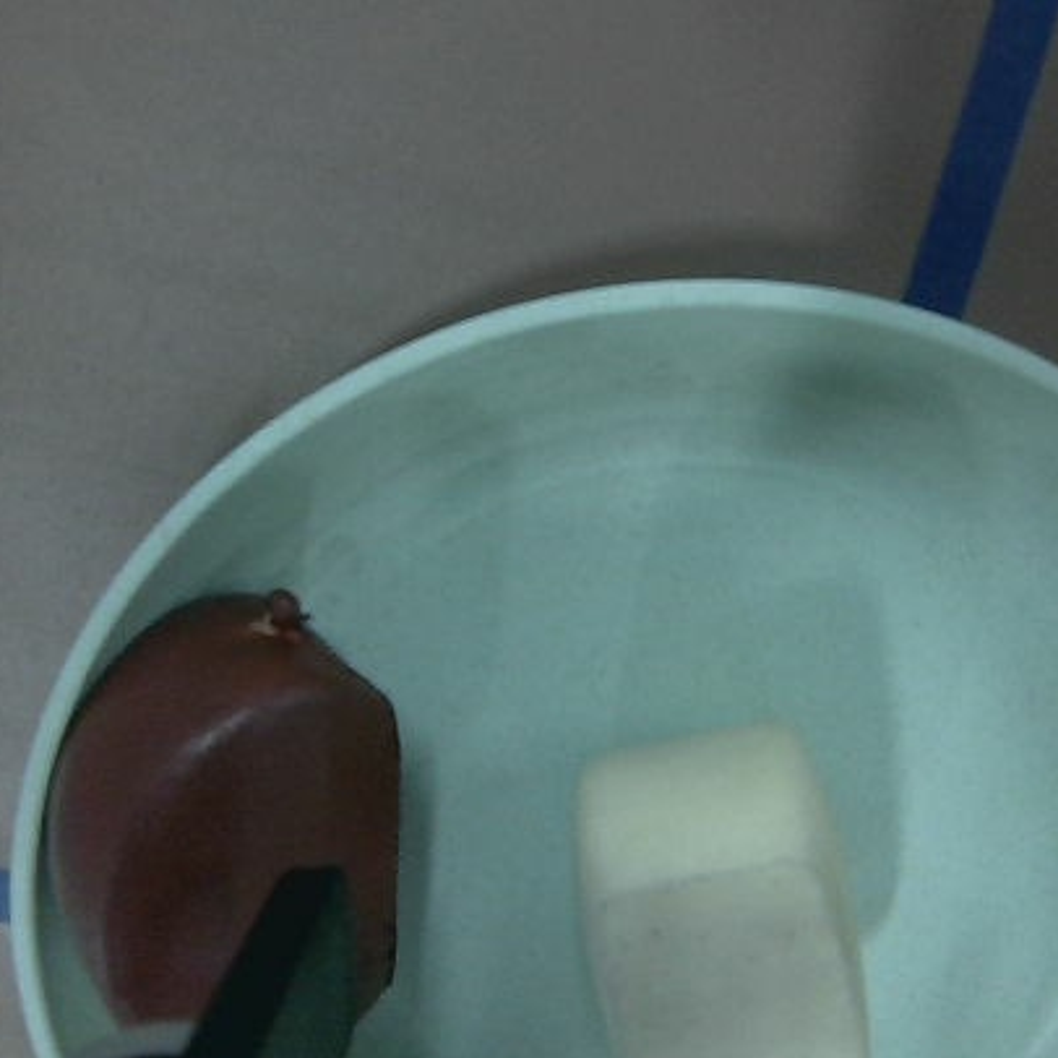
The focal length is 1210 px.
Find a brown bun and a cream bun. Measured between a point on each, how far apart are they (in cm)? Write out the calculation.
Brown bun: pixel (220, 809), depth ≈ 15.3 cm
Cream bun: pixel (712, 887), depth ≈ 15.9 cm
Gap across the image ≈ 6.4 cm
Depth gap = 15.9 − 15.3 = 0.6 cm
Straight-line distance = √(gap across the image² + depth gap²) = √(6.4² + 0.6²) = 6.4 cm
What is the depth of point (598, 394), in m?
0.173
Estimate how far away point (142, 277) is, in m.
0.176
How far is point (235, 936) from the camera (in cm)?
15.5
